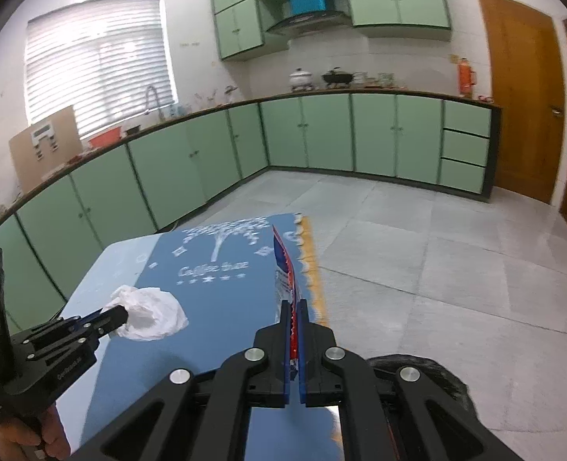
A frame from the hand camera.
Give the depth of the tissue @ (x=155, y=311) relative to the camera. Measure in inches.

7.0 in

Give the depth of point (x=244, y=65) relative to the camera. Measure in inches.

97.5 in

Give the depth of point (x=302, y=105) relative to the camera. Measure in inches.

75.5 in

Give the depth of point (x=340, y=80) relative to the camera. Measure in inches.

70.9 in

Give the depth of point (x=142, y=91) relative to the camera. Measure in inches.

64.0 in

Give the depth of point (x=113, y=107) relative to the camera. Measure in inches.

57.3 in

